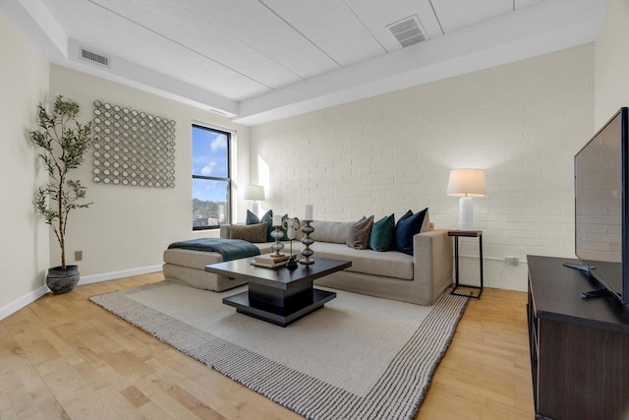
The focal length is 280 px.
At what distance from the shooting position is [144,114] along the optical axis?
387cm

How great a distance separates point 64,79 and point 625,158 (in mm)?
4702

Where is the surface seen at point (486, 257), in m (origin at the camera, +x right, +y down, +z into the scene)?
(1.91, 0.53, 3.18)

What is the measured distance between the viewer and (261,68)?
3695 millimetres

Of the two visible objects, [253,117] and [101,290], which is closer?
[101,290]

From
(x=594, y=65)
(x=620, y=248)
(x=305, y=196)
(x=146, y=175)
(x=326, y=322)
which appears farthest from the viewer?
(x=305, y=196)

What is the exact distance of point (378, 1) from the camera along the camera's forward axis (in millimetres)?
2484

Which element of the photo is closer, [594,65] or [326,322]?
[326,322]

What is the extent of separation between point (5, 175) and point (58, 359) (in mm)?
1754

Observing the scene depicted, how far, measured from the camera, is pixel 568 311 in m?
1.09

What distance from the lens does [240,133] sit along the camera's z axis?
5.25 metres

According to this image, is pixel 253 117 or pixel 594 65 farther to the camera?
pixel 253 117

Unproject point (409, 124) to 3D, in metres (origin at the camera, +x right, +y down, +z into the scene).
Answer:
(1.22, -1.10, 3.67)

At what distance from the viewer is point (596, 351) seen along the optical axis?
104cm

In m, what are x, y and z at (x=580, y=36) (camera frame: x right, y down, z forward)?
(2.40, -1.56, 2.57)

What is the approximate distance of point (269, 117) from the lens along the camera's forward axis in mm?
4875

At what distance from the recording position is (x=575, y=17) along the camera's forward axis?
238cm

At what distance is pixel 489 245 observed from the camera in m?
3.16

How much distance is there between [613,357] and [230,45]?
148 inches

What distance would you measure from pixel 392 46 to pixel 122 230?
4.01 meters

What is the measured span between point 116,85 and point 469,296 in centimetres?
478

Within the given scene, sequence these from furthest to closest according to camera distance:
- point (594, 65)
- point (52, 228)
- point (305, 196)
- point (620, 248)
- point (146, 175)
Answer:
point (305, 196) > point (146, 175) > point (52, 228) > point (594, 65) > point (620, 248)

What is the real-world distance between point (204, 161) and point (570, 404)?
4.94 m
